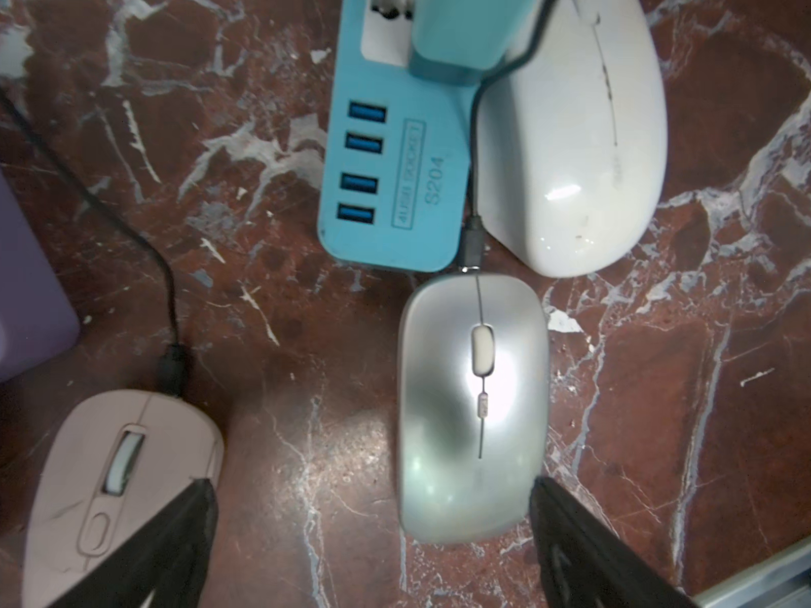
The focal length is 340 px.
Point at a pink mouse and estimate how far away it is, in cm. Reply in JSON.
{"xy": [124, 475], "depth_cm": 11.8}
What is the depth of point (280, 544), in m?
0.15
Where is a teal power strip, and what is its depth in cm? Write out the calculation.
Pixel: (388, 173)
Edges: (328, 128), (468, 144)
Size in the image = √((468 − 328)² + (144 − 128)²) = 141 px
Real size ≈ 4.8 cm
Distance = focal length × real size ÷ size in the image = 340 × 4.8 ÷ 141 = 11.6 cm
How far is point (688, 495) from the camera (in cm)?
16.6
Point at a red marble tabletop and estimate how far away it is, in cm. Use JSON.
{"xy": [730, 368], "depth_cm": 16.3}
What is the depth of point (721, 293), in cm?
16.0
